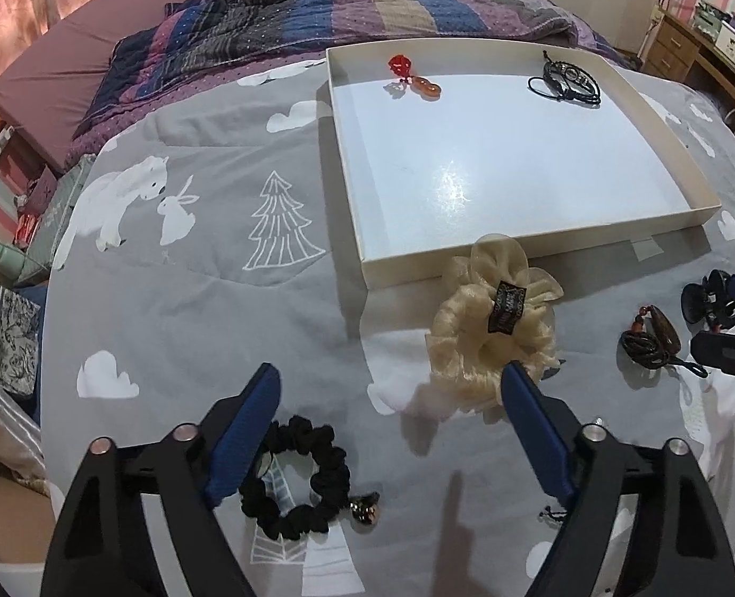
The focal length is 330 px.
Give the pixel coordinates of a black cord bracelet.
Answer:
(565, 81)

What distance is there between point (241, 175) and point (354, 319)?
148 millimetres

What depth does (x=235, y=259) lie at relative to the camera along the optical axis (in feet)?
0.66

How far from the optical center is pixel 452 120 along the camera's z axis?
0.24 meters

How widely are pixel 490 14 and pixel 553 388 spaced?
1.20m

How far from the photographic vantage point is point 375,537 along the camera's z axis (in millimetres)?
137

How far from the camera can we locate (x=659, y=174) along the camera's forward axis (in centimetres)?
20.7

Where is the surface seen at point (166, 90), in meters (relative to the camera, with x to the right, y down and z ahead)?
(-0.712, -0.694, 0.803)

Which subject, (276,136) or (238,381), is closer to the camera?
(238,381)

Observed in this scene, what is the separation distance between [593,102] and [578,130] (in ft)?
0.23

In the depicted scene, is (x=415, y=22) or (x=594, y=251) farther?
(x=415, y=22)

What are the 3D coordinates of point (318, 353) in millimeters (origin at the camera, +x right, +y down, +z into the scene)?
(-27, 30, 176)

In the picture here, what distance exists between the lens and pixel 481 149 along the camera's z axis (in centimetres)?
22.2

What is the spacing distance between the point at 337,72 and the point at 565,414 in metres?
0.32

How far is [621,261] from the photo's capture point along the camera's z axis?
17.9 centimetres

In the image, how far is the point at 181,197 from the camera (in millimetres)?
230

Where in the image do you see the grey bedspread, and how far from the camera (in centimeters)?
[177, 288], 19.9 centimeters

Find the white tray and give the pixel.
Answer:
(416, 267)

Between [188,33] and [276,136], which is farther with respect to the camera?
[188,33]

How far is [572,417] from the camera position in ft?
0.24

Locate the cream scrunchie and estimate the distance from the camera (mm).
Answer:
(491, 336), 155 mm

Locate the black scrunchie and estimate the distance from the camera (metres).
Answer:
(297, 479), 0.151 metres

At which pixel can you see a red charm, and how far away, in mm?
(399,64), 244 mm
